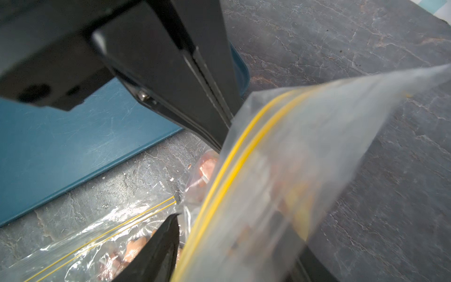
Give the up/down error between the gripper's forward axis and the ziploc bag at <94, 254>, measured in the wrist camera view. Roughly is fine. down by 91 mm
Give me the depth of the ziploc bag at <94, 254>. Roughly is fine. 168 mm
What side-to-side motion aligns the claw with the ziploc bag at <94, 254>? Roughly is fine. left by 136 mm
